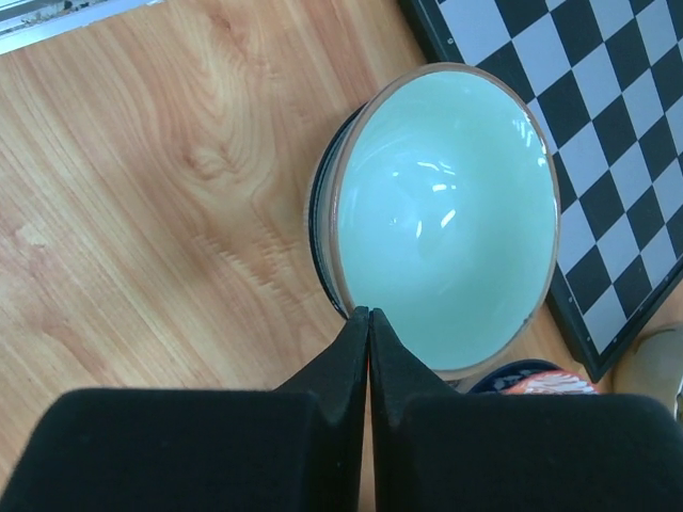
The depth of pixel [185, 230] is 8 inches.
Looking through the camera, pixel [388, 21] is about 9 inches away.
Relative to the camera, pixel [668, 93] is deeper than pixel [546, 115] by 2 inches.
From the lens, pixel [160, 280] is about 8 inches away.
